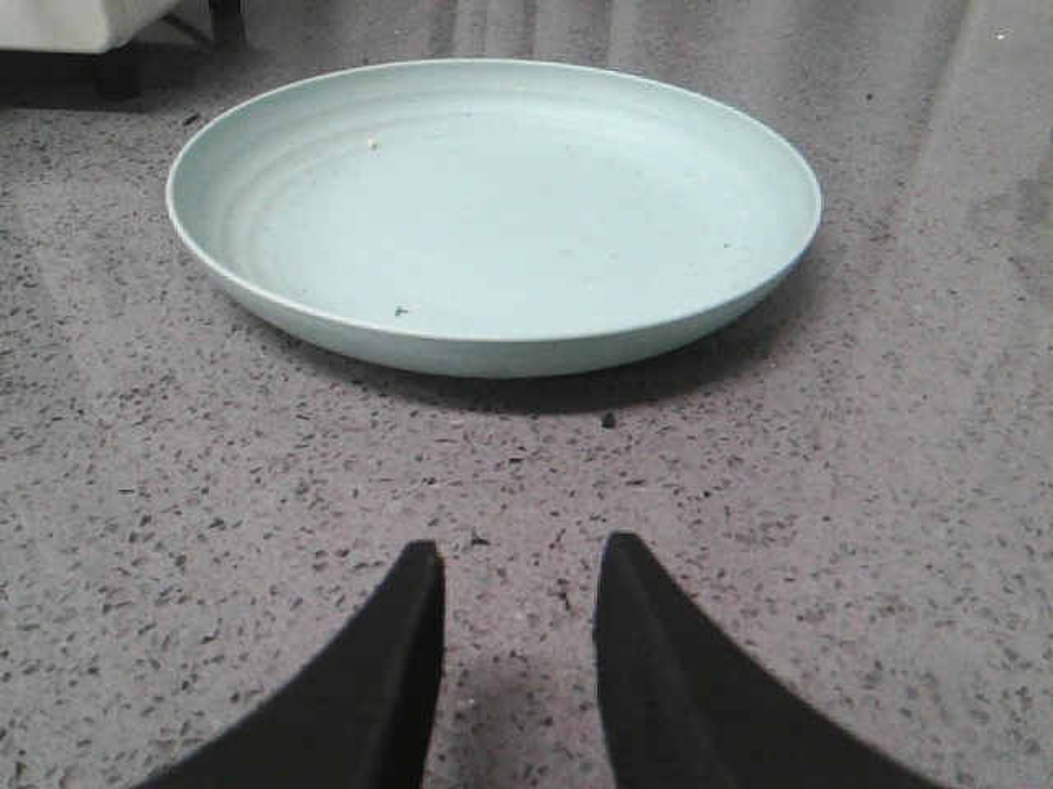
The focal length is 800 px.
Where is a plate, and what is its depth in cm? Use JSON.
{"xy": [481, 217], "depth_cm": 28.0}
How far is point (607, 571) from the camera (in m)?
0.105
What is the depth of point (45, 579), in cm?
16.1
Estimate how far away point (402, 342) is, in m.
0.186
